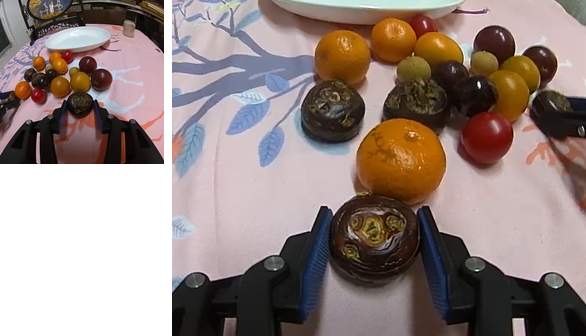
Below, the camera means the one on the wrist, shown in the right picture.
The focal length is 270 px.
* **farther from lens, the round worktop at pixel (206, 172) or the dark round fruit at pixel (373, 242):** The round worktop.
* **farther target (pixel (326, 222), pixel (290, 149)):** Pixel (290, 149).
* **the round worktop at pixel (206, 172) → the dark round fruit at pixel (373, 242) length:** 10.9 cm.
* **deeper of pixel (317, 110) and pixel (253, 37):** Pixel (253, 37).
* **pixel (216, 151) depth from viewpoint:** 14.7 cm.
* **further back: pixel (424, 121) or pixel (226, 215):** Pixel (424, 121).
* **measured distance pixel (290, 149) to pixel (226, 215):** 5.5 cm.
